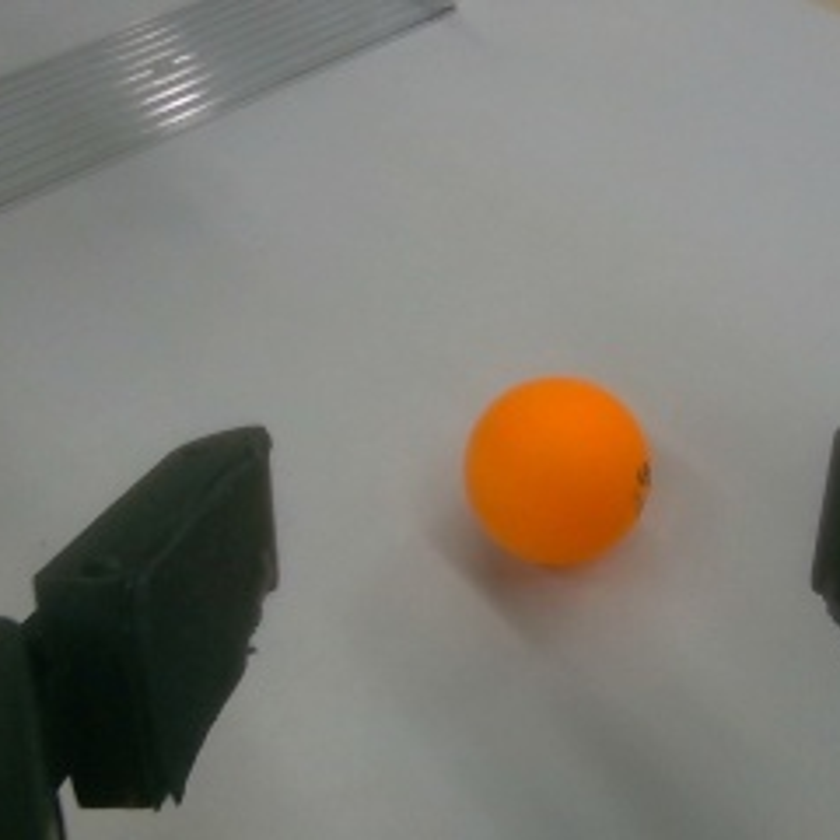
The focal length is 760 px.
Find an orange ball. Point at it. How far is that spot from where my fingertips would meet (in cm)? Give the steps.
Where the fingertips would meet: pixel (538, 464), depth ≈ 11.2 cm
Orange ball: pixel (558, 449), depth ≈ 15.3 cm
Forward = object depth - fingertip depth = 15.3 - 11.2 = 4.1 cm
Right of the fingertips ≈ 0.7 cm
Down from the fingertips ≈ 0.0 cm
Total distance = sqrt(forward^2 + right^2 + down^2) = sqrt(4.1^2 + 0.7^2 + 0.0^2) = 4.2 cm
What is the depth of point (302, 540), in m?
0.184
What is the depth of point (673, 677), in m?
0.161
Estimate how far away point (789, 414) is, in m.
0.201
